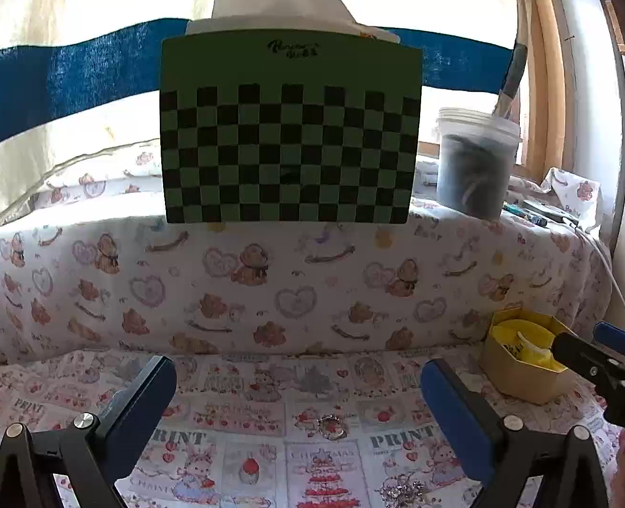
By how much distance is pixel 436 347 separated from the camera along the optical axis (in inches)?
11.02

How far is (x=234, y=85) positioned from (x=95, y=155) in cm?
12.8

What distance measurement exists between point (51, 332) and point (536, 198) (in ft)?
2.21

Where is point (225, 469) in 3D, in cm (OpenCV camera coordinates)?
(-5.5, 13.9, 14.4)

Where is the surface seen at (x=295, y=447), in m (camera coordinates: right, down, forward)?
(-0.010, 0.134, 0.171)

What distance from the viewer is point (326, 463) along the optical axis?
15.9 cm

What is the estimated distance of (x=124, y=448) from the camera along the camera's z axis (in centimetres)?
5.6

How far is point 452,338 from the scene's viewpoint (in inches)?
11.13

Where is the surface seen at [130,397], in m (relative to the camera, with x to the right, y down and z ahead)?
(-0.056, 0.044, 0.069)

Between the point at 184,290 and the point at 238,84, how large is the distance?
164mm

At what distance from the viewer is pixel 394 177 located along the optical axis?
0.618 ft

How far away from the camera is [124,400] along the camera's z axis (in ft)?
0.22

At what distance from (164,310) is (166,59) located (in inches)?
7.89

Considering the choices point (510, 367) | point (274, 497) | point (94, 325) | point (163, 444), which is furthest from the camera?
point (94, 325)

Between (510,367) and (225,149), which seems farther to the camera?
(510,367)

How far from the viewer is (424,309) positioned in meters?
0.26

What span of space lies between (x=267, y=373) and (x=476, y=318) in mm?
226

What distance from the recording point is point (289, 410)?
0.20m

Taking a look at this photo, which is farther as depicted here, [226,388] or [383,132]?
[226,388]

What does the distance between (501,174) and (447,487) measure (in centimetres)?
27.4

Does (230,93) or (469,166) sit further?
(469,166)

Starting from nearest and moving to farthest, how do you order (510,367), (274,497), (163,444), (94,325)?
(274,497), (163,444), (510,367), (94,325)

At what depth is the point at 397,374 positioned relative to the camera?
0.25 m
